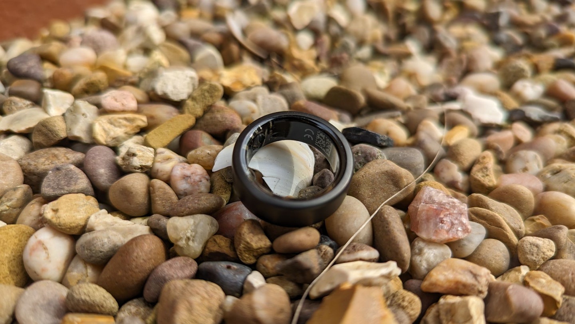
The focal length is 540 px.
<question>Give the true size of the smooth rounded stone @ x=457, y=278 along its longest axis. Answer in centimeters. Tell me briefly.</question>
<answer>Around 1.4 centimeters long.</answer>
<question>width of the pink quartz stone @ x=438, y=216, in centimeters? Tell me briefly.</question>
<answer>roughly 1.4 centimeters</answer>
<question>What's the as-the-crow-flies distance from the dark stone @ x=225, y=275 to the smooth rounded stone @ x=457, y=278, in centimeters? Tell me briefly.</question>
<answer>approx 4.7 centimeters</answer>
<question>Give me the longest visible dimension of the white shell fragment @ x=278, y=165. Answer in centimeters. Tell me briefly.</question>
<answer>My estimate is 2.3 centimeters.</answer>
<question>What is the longest dimension of the yellow ochre stone @ x=169, y=131, in centimeters? Tell me briefly.</question>
<answer>My estimate is 1.5 centimeters.</answer>
